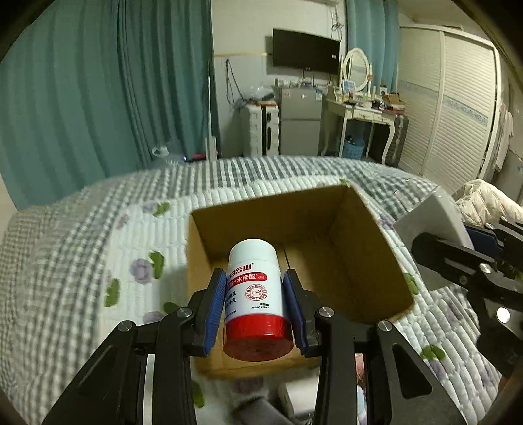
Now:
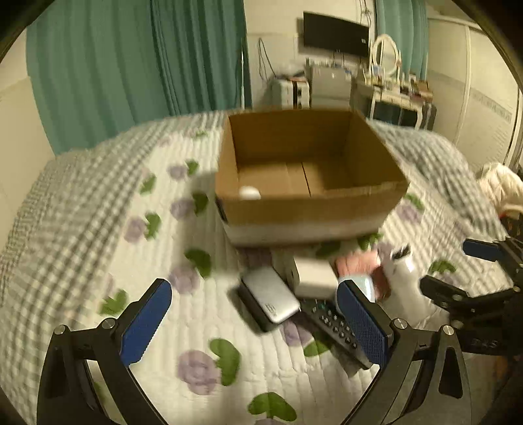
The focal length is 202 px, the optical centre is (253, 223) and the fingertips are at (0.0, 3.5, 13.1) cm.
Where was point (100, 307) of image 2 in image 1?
out of view
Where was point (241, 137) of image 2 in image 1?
[211, 234]
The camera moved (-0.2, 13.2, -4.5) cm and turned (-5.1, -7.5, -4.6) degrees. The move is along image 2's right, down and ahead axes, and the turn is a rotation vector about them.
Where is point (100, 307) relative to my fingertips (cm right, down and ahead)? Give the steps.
Same point in image 1: out of view, so can't triangulate
Depth: about 16.0 cm
Right of the camera: about -17.0 cm
Down from the camera: about 9.2 cm
Offset = (right, down, depth) - fingertips = (-17.0, 9.2, 16.0) - (0.0, 3.5, 13.1) = (-17.0, 5.7, 2.9) cm
Between the fingers? no
